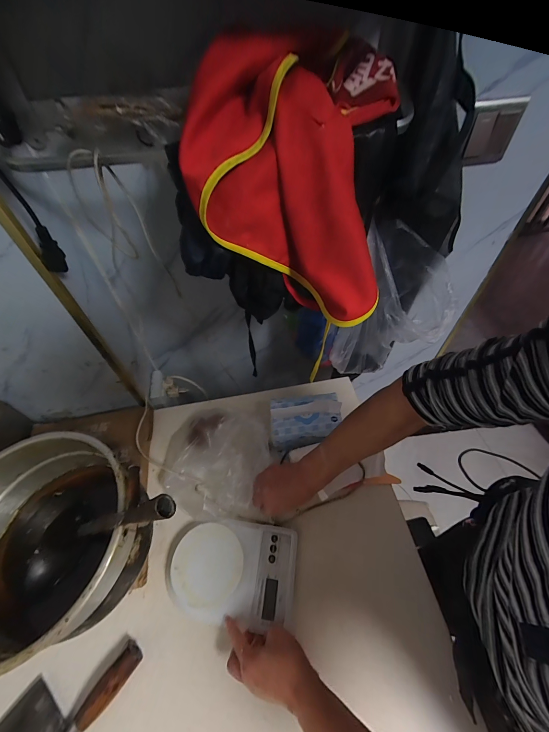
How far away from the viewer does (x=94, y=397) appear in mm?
691

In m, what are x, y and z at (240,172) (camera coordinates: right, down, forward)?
(-0.037, -0.211, 0.324)

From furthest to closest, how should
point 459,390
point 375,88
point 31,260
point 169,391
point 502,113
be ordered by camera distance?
point 169,391 → point 502,113 → point 31,260 → point 375,88 → point 459,390

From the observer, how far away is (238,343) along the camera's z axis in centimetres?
81.4

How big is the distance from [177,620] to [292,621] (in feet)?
0.588

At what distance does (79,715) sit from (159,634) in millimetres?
113

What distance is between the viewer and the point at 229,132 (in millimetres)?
342

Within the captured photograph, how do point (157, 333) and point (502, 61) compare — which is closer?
point (502, 61)

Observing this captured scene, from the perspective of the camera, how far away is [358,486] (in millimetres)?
572

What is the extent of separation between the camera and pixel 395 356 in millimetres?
930

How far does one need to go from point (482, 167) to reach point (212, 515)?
0.763m

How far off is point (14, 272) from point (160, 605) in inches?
21.64

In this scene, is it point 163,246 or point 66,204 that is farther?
point 163,246

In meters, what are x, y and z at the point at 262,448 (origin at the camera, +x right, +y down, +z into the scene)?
(-0.023, 0.158, 0.569)

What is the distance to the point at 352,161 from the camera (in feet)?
1.173

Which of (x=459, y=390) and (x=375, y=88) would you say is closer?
(x=459, y=390)

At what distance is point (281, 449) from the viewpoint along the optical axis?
2.015 ft

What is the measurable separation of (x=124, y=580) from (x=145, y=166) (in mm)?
608

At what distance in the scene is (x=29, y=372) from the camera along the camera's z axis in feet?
1.912

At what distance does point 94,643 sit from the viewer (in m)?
0.455

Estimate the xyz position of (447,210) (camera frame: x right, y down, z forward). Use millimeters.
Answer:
(270, -243, 463)

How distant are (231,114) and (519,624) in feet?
1.813

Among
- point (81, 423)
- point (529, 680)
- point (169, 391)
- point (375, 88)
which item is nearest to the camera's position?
point (529, 680)
